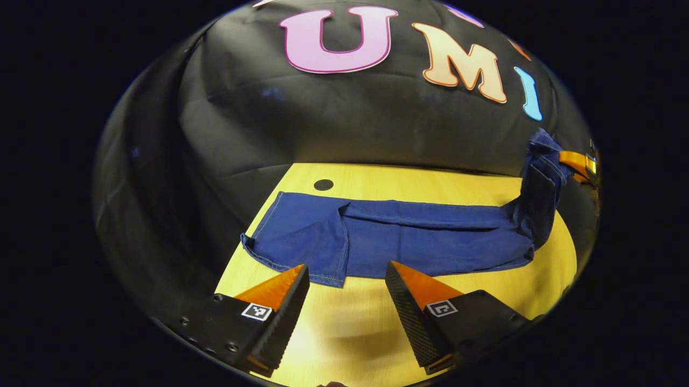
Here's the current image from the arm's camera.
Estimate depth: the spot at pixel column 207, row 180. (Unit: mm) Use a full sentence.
The spot at pixel column 207, row 180 appears at a camera distance of 500 millimeters.
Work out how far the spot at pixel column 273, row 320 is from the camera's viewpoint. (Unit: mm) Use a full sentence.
The z-distance from the camera to the spot at pixel column 273, row 320 is 61 millimeters.
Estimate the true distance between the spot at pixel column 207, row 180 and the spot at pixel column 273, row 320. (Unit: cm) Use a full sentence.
The real-world distance between the spot at pixel column 207, row 180 and the spot at pixel column 273, row 320 is approximately 67.1 centimeters.
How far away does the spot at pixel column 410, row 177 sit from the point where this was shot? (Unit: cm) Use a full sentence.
Along the camera's viewing axis, the spot at pixel column 410, row 177 is 48.4 centimeters out.
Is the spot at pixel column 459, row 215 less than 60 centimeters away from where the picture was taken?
yep
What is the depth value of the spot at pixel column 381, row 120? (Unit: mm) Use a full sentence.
The spot at pixel column 381, row 120 has a depth from the camera of 420 millimeters.
